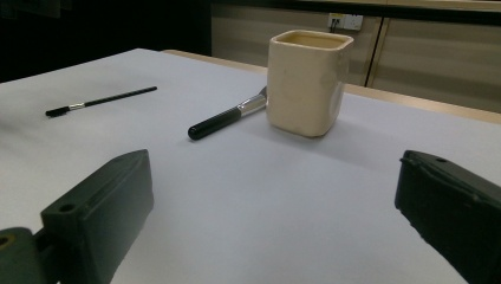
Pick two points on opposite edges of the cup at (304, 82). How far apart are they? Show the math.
Physical size ≈ 13.2 cm
Opposite edges: (296, 133), (313, 31)
Size in pixels = √((313 - 296)² + (133 - 31)²) = 103 px
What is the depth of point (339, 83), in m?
0.293
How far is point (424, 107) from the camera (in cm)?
44.1
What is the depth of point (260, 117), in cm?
36.2
